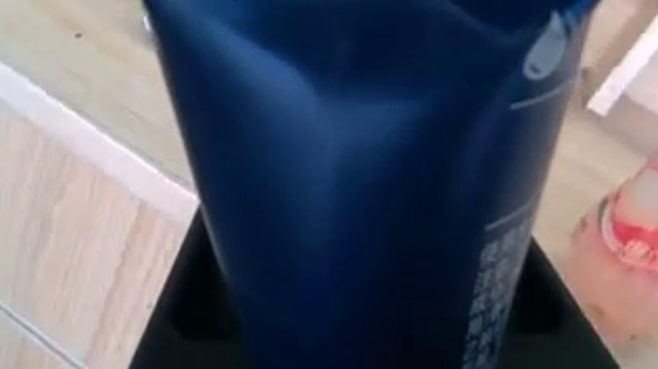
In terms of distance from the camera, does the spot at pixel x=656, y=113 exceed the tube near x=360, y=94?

Yes.

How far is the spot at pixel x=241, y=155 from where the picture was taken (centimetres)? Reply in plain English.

About 5 cm from the camera.

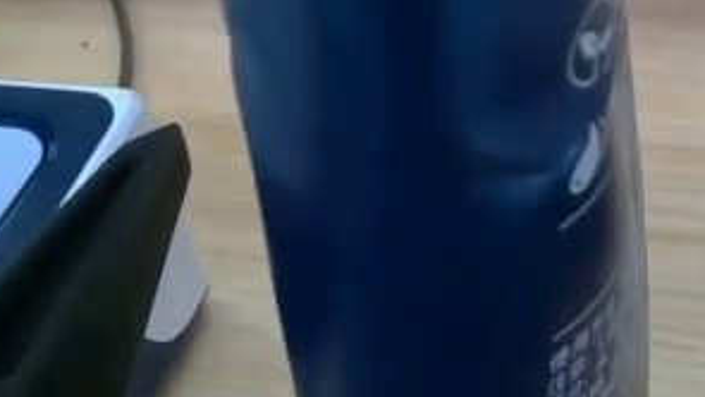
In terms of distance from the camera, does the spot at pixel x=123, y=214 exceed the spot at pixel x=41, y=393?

Yes.

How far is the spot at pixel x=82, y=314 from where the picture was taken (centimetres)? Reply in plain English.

About 9 cm from the camera.

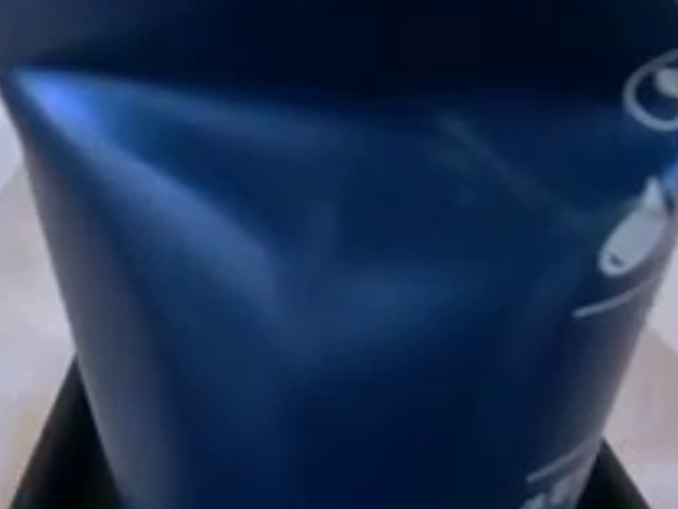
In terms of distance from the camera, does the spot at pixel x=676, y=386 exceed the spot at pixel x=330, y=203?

Yes.

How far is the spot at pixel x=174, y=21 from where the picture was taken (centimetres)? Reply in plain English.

About 5 cm from the camera.

